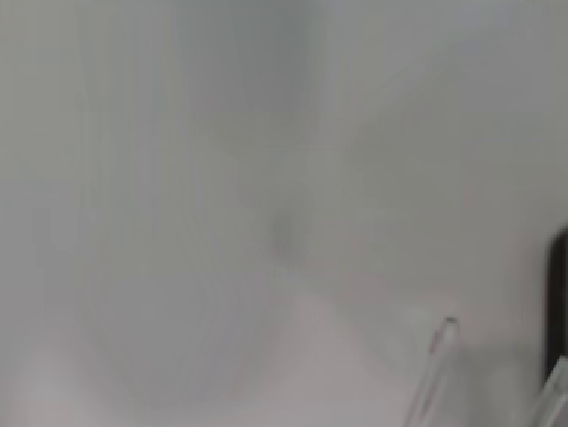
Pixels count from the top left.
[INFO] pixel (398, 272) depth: 31 cm
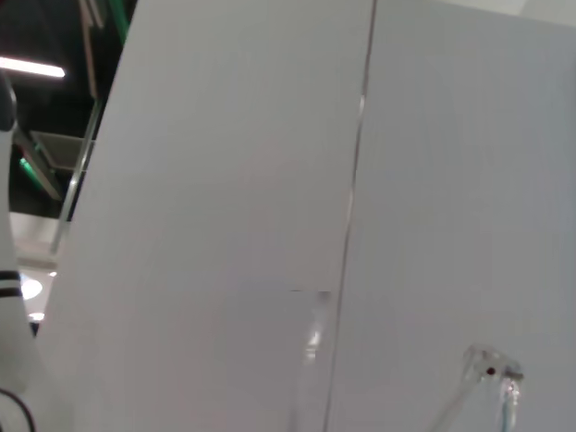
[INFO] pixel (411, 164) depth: 86 cm
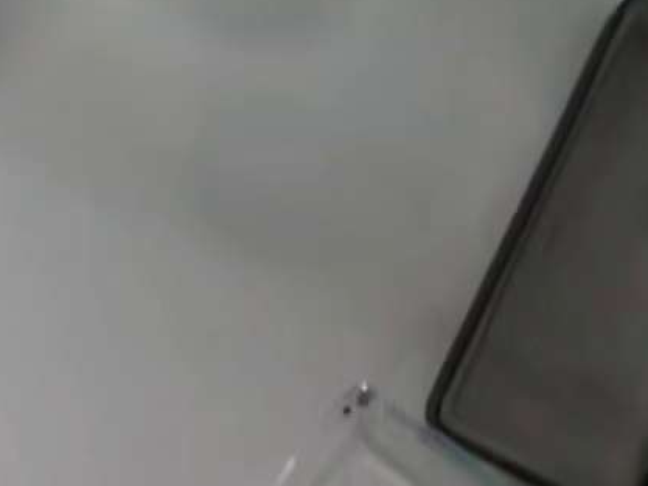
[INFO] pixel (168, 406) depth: 28 cm
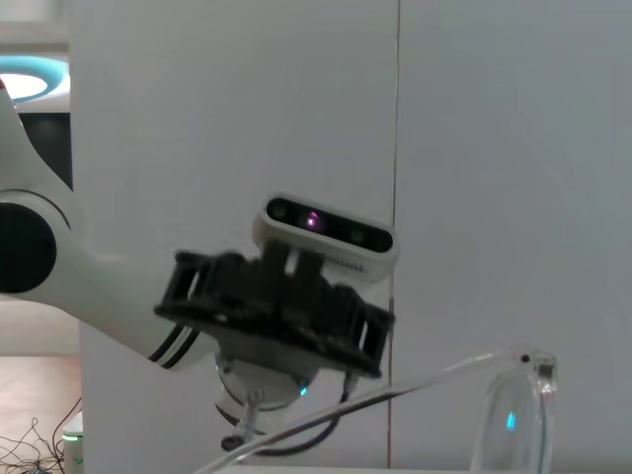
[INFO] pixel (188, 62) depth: 74 cm
